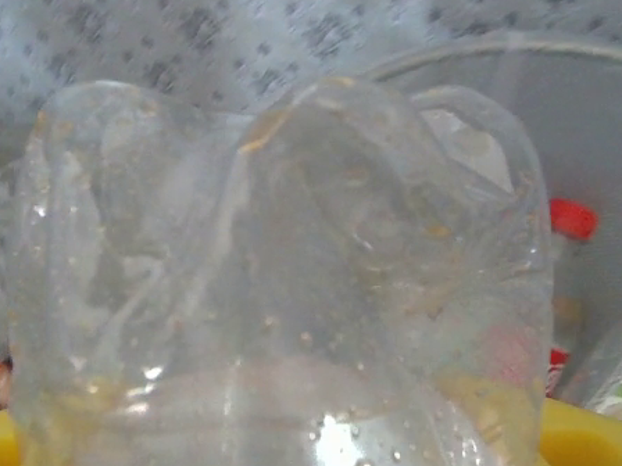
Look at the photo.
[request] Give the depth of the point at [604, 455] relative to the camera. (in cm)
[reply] Relative to the camera, the point at [604, 455] sits at a depth of 7.1 cm.
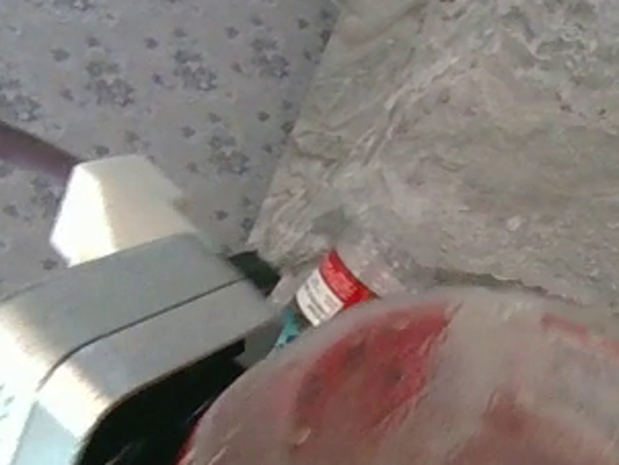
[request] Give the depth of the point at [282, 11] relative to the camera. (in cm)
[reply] Relative to the camera, the point at [282, 11] sits at a depth of 90.0 cm.
